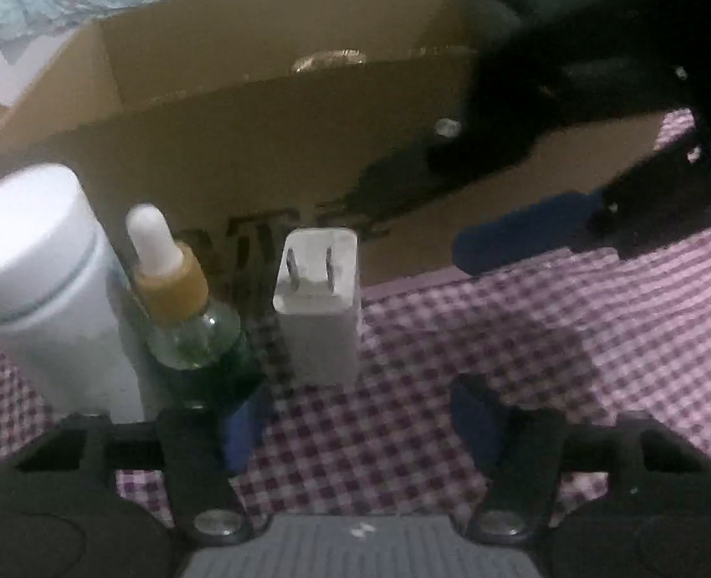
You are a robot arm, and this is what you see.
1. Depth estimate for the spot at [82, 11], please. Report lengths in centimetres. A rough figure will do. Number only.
103
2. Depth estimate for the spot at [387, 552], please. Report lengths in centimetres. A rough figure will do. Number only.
6
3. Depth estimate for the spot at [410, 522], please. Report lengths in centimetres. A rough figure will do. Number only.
6
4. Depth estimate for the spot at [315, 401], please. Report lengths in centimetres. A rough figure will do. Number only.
21
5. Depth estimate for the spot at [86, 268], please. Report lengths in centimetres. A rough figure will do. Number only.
13
